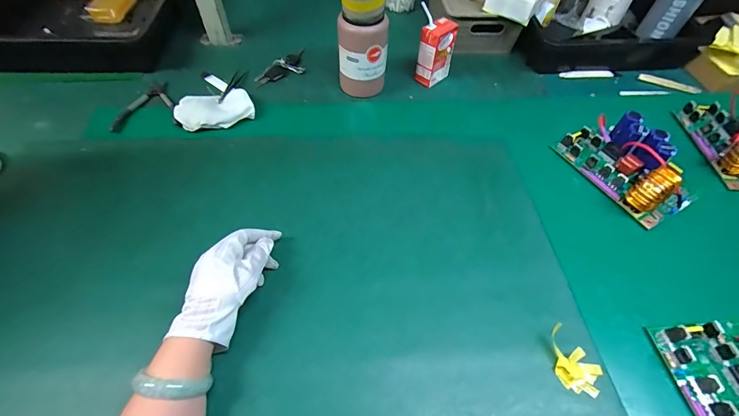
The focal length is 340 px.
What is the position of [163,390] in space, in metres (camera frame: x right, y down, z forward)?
(-0.184, 0.164, 0.308)

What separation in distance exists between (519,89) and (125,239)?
730mm

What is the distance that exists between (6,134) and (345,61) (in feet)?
1.945

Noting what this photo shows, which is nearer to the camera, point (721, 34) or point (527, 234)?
point (527, 234)

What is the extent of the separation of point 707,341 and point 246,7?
3.667 ft

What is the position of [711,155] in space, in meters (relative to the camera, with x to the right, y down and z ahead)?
(0.583, -0.089, 0.585)

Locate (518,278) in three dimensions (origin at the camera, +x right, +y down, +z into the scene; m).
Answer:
(0.199, 0.094, 0.459)

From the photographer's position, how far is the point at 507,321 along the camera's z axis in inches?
16.66

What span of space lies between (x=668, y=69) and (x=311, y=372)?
93.9 cm

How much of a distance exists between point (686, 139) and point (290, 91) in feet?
2.383

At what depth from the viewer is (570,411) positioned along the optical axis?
0.371 metres

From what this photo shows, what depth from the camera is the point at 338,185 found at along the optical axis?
0.548m

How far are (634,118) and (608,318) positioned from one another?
13.67 inches

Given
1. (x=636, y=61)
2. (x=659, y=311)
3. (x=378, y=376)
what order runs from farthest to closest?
(x=636, y=61) → (x=659, y=311) → (x=378, y=376)

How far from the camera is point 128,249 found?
1.473 feet

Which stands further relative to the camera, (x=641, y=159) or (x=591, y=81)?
(x=591, y=81)

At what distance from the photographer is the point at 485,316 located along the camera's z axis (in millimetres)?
428

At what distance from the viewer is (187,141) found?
571 millimetres

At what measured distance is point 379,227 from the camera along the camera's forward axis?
507mm

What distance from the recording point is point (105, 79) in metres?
0.648

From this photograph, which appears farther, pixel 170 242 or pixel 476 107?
pixel 476 107

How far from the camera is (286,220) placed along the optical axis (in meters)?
0.529

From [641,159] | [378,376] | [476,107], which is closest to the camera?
[378,376]
